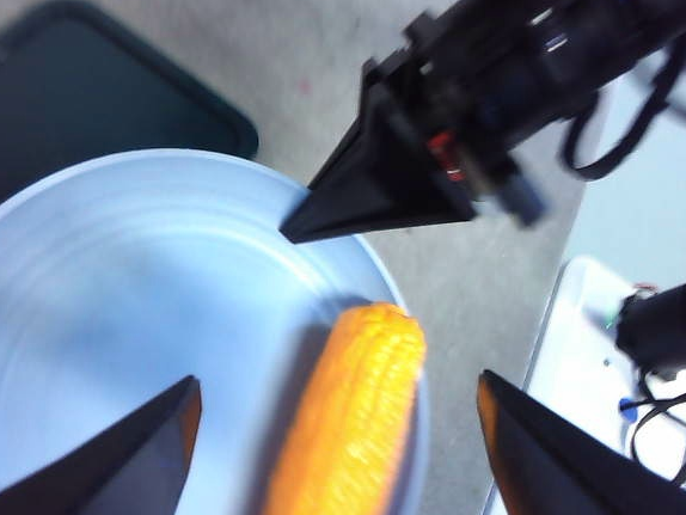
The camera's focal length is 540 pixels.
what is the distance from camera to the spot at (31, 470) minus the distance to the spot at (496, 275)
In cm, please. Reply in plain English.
-23.0 centimetres.
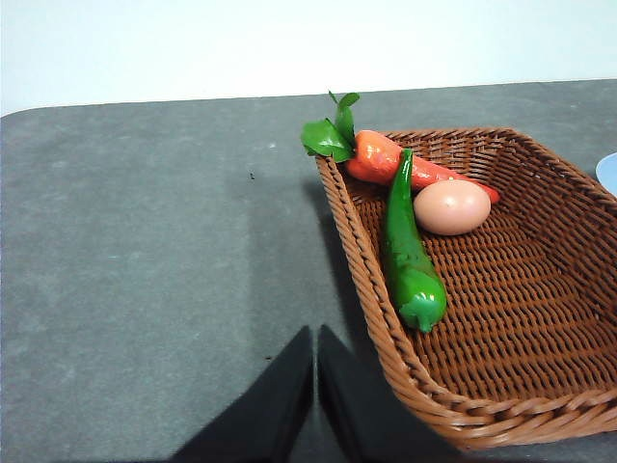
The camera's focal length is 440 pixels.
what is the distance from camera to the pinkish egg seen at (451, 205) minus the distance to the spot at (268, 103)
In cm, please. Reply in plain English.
-36.8 centimetres.
